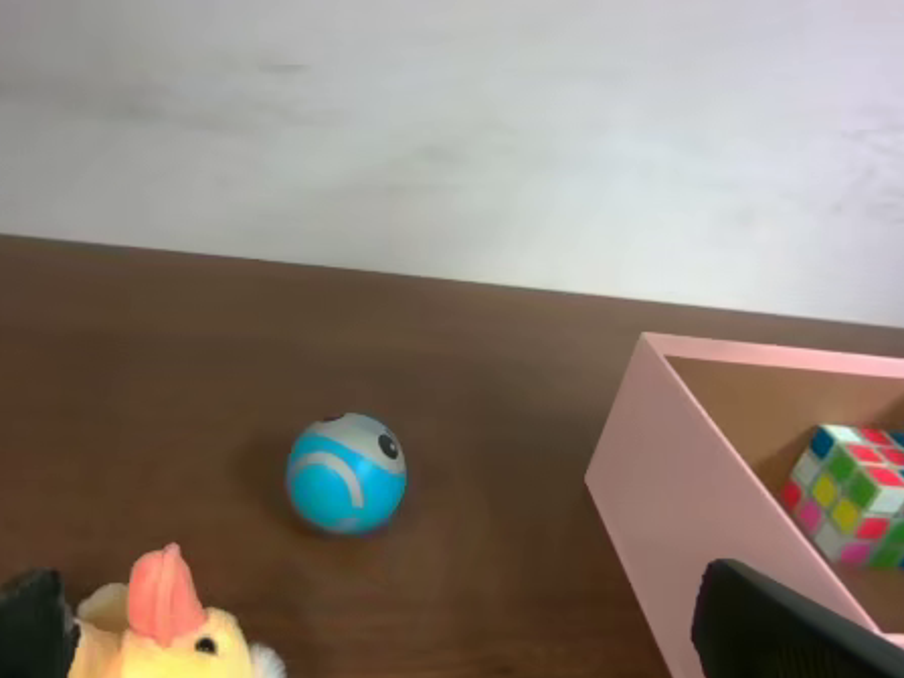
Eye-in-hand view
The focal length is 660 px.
Input: Would the blue-striped ball have to shift left in the image to move horizontally toward the multicoloured cube located at <880, 504>?
Output: No
Input: If the blue-striped ball slides right in the image, does the sideways gap between it and the multicoloured cube located at <880, 504> get smaller?
Output: Yes
